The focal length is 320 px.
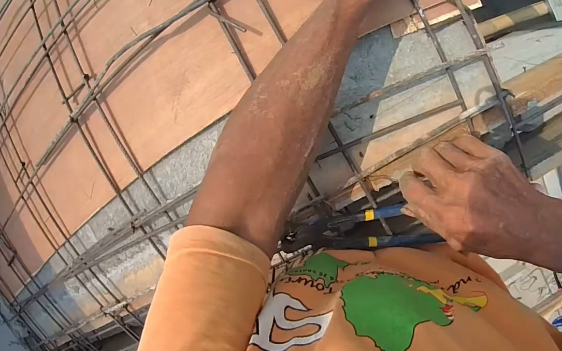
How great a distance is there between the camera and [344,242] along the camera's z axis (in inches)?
13.92

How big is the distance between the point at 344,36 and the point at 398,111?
131mm

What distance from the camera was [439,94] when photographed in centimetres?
30.4

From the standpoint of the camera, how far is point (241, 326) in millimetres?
189

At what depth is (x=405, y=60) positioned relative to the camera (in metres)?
0.30

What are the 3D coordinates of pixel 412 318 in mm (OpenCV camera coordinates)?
(86, 99, 187)

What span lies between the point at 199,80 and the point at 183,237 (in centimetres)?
19.0

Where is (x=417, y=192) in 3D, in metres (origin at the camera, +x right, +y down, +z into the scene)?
(0.105, 0.013, 0.229)

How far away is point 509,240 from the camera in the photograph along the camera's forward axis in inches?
7.16

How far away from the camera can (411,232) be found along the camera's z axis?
1.145ft

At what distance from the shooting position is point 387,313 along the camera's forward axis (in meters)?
0.20

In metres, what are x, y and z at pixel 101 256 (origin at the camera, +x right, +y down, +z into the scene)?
(-0.282, 0.117, 0.419)

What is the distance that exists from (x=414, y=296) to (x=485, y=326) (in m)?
0.06

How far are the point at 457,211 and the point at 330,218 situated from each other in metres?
0.17

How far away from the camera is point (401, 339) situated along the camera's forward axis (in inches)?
6.77

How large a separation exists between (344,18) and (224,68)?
156 millimetres

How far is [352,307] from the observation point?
0.674 ft
